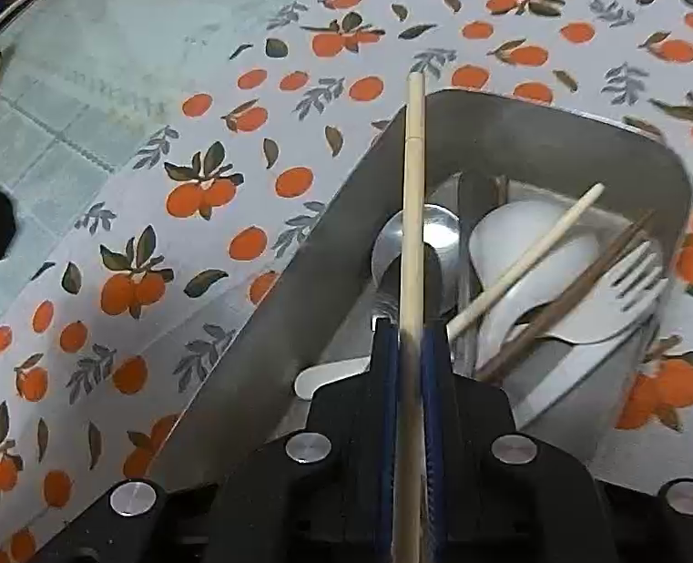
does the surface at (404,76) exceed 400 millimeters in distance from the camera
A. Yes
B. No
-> B
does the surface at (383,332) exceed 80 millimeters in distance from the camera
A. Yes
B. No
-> A
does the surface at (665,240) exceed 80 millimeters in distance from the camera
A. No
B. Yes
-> B
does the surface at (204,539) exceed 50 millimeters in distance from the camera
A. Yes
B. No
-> A
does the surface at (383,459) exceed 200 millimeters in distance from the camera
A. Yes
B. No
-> B
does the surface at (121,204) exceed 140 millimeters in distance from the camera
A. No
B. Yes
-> B
